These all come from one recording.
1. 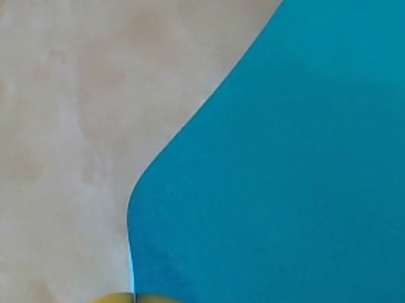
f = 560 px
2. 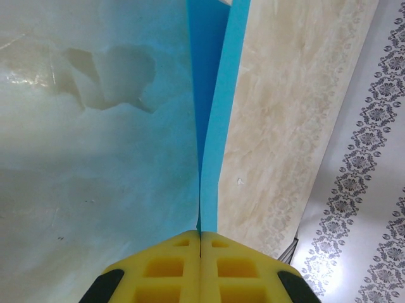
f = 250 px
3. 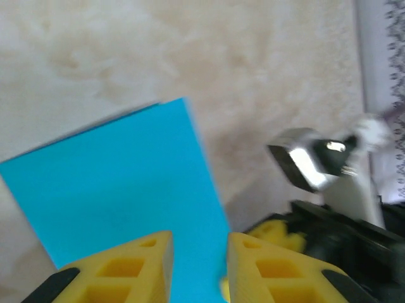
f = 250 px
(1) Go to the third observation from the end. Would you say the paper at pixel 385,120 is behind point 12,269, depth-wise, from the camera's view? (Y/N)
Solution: N.
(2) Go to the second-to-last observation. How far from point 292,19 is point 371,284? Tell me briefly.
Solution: roughly 65.8 cm
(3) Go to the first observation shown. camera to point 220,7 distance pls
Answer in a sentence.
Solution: That's 15.3 cm.
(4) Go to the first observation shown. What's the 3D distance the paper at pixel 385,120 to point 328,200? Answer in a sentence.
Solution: The distance is about 2.1 cm.
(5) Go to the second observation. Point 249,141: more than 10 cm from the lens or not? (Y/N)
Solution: Y.
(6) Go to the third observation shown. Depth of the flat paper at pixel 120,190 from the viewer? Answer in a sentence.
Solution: The camera is 13.9 cm from the flat paper at pixel 120,190.
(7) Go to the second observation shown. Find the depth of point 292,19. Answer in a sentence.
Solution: I'd estimate 21.5 cm.
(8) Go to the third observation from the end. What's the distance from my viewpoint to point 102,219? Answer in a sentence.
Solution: It's roughly 14.4 cm from the lens.
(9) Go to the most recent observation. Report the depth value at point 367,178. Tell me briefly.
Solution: 16.1 cm or so.
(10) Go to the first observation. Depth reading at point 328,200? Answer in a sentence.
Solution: The camera is 12.2 cm from point 328,200.
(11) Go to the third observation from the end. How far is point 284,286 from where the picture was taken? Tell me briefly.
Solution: Somewhere near 12.0 cm.
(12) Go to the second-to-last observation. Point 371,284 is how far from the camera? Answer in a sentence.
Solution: I'd estimate 58.7 cm.
